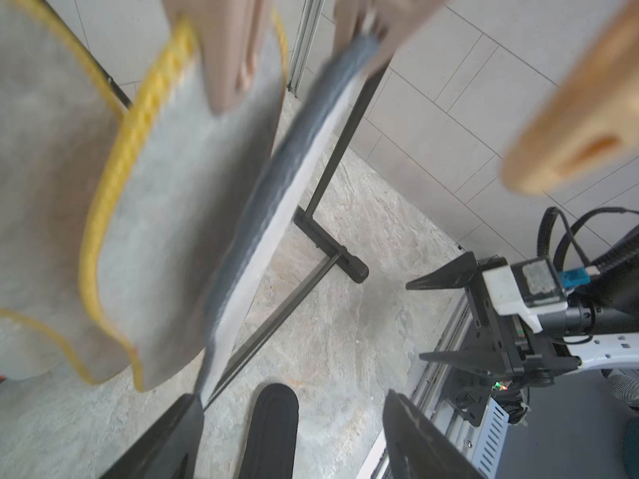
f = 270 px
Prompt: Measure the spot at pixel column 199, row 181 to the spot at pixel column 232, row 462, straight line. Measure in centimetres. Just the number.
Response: 36.6

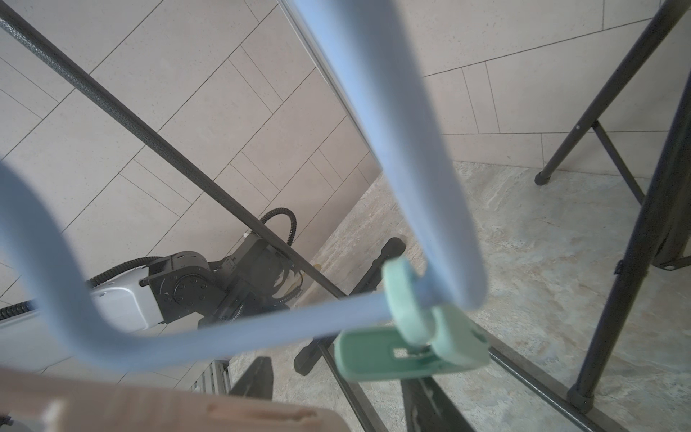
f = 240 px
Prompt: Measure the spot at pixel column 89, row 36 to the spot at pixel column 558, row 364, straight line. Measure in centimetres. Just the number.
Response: 82.4

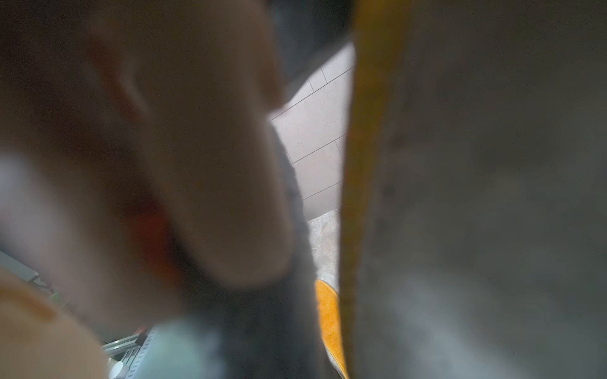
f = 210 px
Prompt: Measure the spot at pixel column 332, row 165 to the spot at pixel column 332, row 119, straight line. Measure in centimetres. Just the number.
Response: 13.1

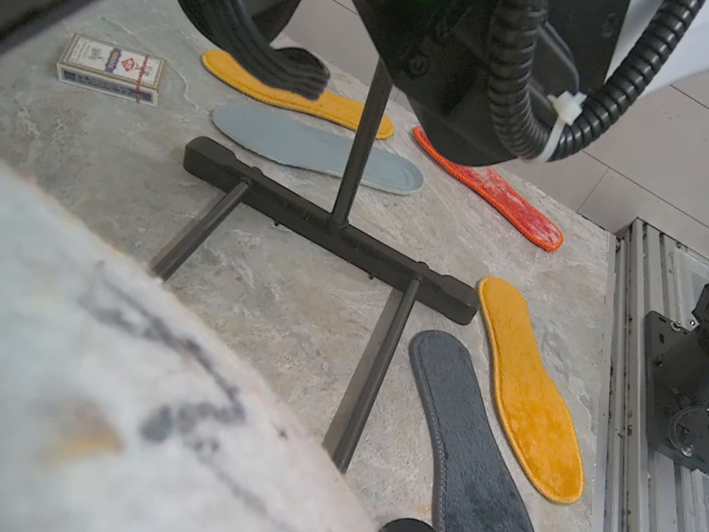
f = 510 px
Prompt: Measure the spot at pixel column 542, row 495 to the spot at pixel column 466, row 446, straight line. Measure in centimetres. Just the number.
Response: 7.7

